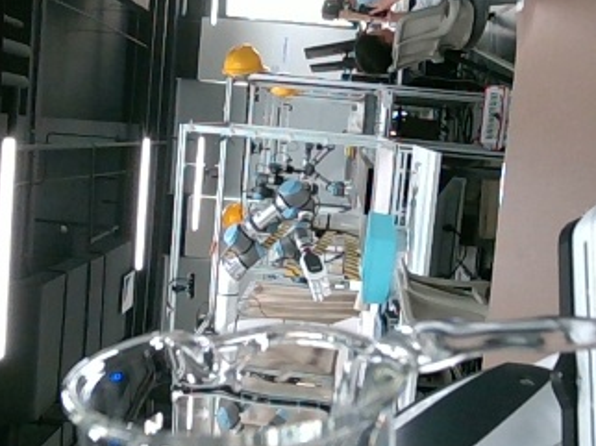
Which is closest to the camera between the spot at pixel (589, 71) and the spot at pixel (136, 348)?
the spot at pixel (136, 348)
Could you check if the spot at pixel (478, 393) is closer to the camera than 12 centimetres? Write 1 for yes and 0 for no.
0
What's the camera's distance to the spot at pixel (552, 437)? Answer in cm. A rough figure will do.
25 centimetres
